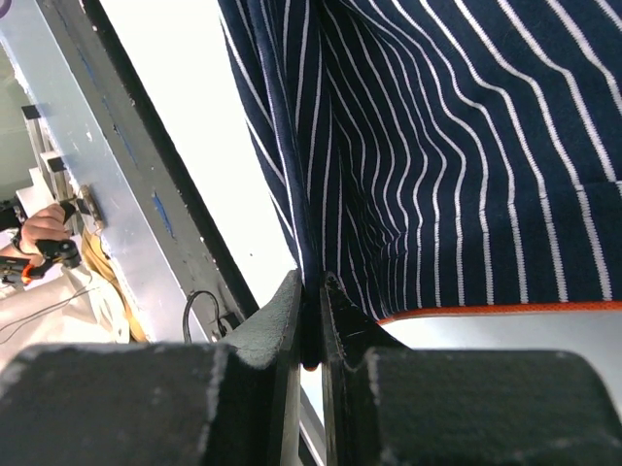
**Question:** Pixel (x=234, y=49) is how far from the camera? Report lengths in m.
**Answer:** I'd estimate 0.12 m.

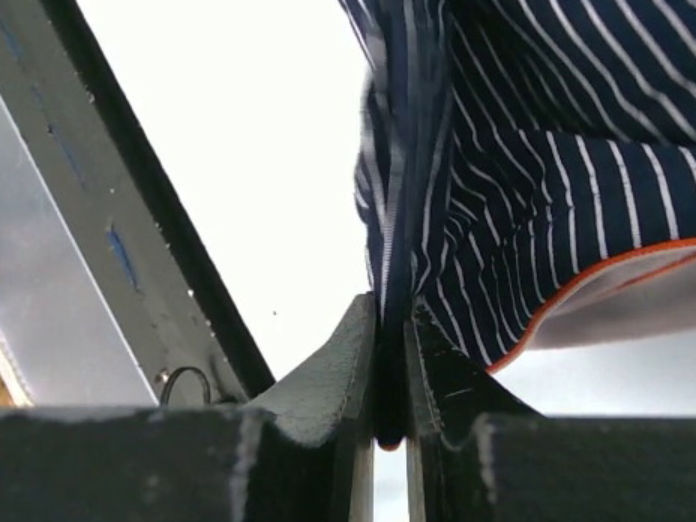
**Question:** Pixel (x=149, y=302) is how far from the camera? Report lengths in m.
**Answer:** I'd estimate 0.40 m.

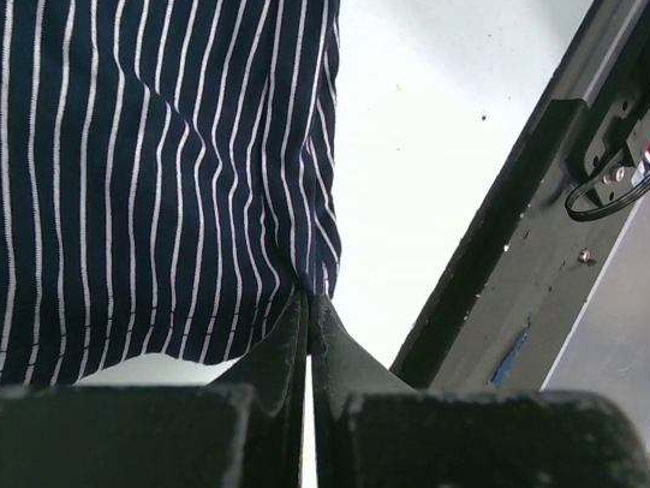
**Question:** Pixel (x=383, y=191) is how far from the camera? Report lengths in m.
**Answer:** I'd estimate 0.20 m.

